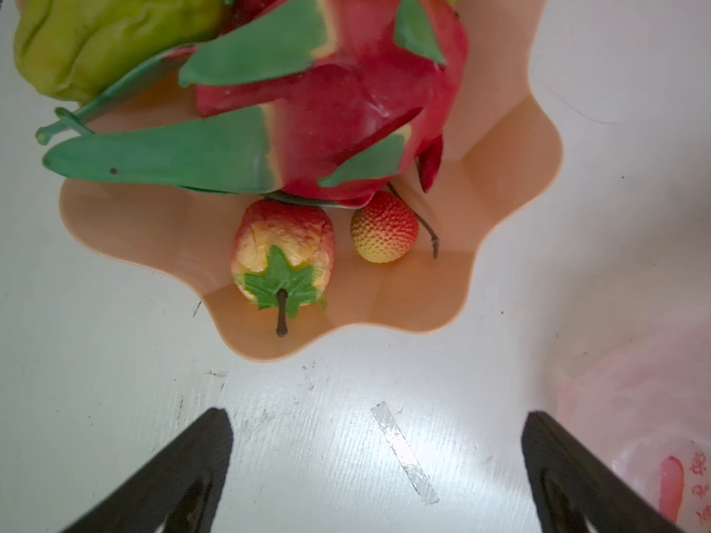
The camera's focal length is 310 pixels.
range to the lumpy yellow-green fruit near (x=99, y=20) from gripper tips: 169 millimeters
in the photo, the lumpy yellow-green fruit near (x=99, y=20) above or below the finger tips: above
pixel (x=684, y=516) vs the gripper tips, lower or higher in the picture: lower
